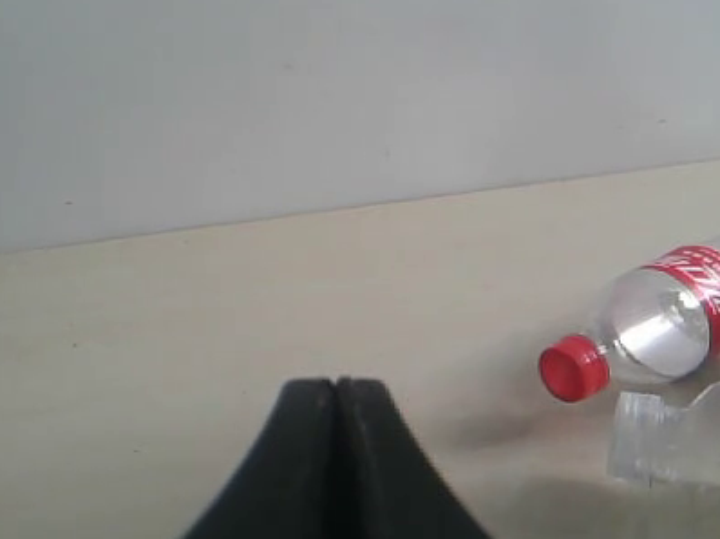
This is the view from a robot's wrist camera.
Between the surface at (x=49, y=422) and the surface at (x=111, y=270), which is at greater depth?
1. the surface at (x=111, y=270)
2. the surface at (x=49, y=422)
1
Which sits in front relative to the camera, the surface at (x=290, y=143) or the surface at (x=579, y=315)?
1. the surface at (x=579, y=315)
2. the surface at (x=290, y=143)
1
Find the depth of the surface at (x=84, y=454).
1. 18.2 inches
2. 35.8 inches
1
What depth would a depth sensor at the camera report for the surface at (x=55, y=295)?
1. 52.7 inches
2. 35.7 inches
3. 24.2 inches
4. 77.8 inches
3
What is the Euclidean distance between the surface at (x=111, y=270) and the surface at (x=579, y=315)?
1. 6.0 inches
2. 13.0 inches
2
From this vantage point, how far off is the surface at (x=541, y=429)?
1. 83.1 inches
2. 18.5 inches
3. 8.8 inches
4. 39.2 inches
2
